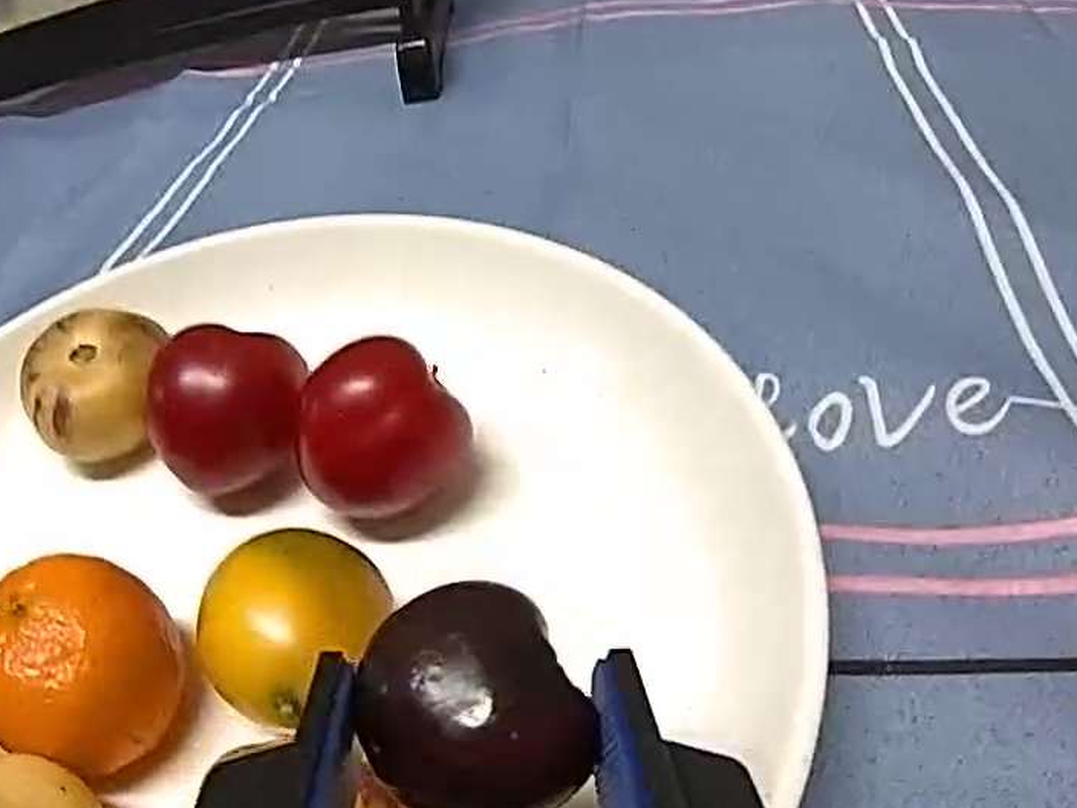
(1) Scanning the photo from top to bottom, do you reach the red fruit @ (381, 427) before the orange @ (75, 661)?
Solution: Yes
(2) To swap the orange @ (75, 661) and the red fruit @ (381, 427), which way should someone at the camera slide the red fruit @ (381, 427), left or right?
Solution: Left
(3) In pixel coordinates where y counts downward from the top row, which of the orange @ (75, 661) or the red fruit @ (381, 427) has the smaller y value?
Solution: The red fruit
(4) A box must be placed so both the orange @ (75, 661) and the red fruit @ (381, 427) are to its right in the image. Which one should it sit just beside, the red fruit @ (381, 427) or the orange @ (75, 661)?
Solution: The orange
